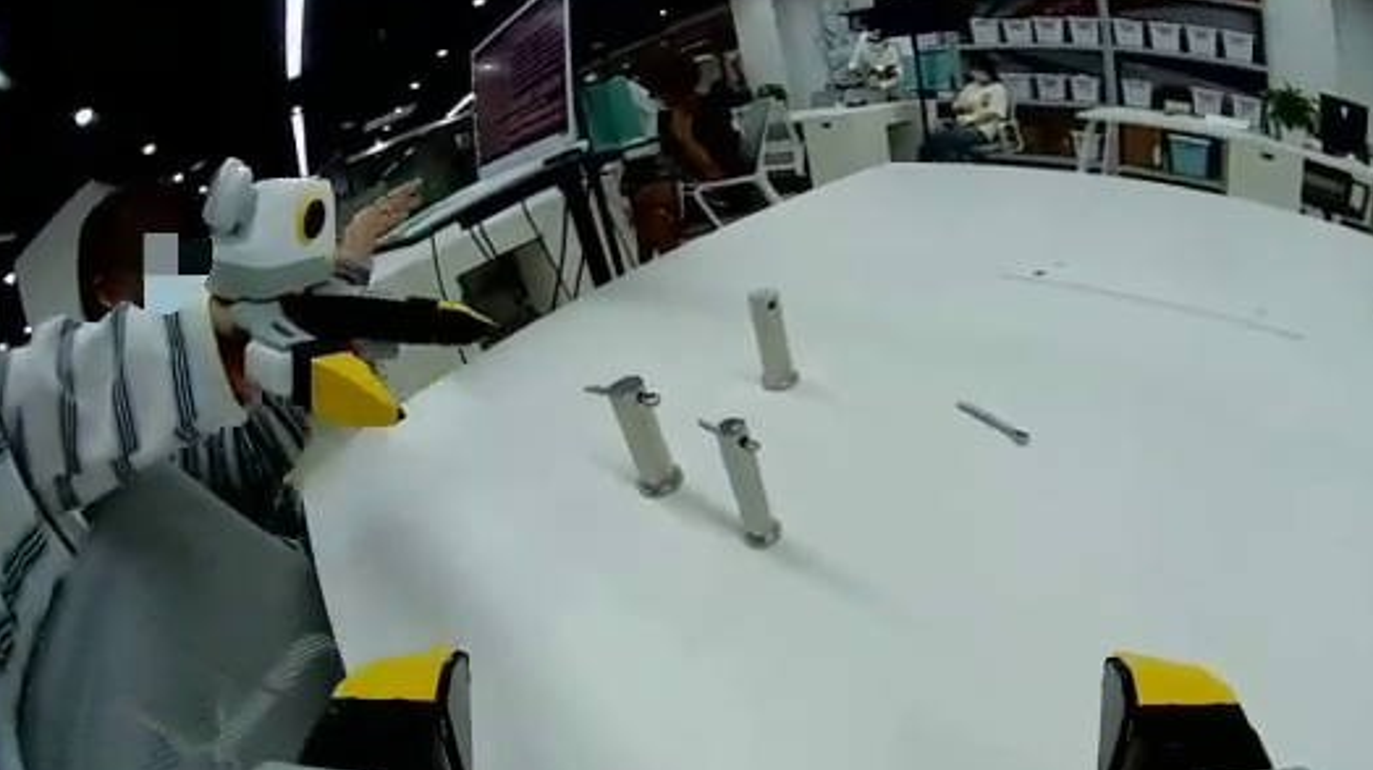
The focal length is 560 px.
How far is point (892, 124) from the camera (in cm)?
341.9
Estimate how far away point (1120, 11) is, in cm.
297.8
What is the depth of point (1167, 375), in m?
0.29
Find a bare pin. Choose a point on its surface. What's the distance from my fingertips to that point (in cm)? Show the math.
Where the fingertips would meet: at (774, 671), depth ~ 12.5 cm
Bare pin: at (774, 339), depth ~ 35.4 cm
Forward = object depth - fingertip depth = 35.4 - 12.5 = 22.9 cm
Right of the fingertips ~ 0.7 cm
Down from the fingertips ~ -11.2 cm
Distance = sqrt(forward**2 + right**2 + down**2) = sqrt(22.9**2 + 0.7**2 + (-11.2)**2) = 25.5 cm
